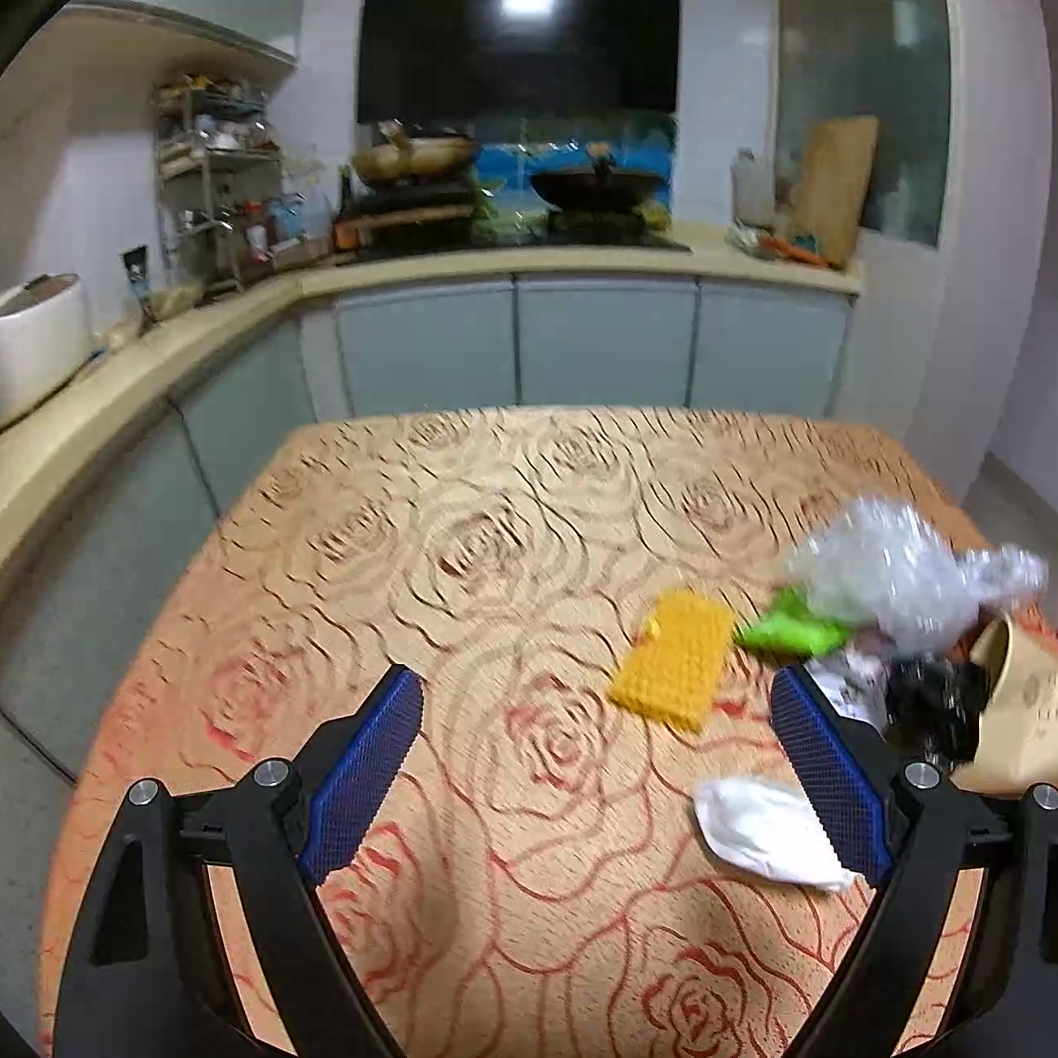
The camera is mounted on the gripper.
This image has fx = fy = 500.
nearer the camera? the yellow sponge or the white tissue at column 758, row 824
the white tissue
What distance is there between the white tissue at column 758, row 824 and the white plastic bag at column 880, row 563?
5.0 inches
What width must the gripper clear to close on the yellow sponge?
1.7 inches
